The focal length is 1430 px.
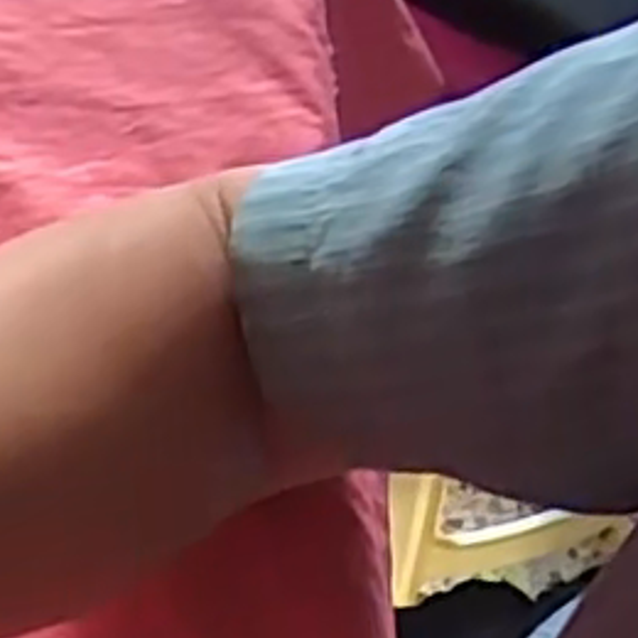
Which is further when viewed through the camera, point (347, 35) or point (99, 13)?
point (347, 35)

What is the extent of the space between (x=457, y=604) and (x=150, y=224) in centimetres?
35.3

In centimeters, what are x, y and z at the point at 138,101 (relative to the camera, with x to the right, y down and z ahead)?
(-6.7, -8.1, 53.3)

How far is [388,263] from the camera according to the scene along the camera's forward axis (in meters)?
0.353

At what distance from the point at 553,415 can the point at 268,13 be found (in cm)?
26.3

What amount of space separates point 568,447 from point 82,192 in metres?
0.232

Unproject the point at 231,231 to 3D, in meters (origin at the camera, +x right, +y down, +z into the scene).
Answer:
(-0.023, -0.023, 0.380)

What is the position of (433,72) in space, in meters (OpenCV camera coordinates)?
(0.053, -0.115, 0.667)

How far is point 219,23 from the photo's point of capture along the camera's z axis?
55.2cm

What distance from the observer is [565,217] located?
0.328 m

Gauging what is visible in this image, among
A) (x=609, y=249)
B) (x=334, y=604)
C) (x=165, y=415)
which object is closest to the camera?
(x=609, y=249)

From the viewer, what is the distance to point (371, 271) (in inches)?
13.98

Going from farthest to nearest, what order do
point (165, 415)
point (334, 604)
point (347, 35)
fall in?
1. point (347, 35)
2. point (334, 604)
3. point (165, 415)

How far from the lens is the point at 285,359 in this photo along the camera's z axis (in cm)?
37.7

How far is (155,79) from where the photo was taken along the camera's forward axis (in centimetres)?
53.7

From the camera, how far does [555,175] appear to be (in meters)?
0.331

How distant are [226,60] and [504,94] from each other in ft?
0.667

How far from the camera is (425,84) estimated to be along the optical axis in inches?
26.29

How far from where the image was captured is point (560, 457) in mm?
352

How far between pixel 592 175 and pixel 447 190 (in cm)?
4.0

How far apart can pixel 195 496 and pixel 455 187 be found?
11.0cm

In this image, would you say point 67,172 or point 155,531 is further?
point 67,172
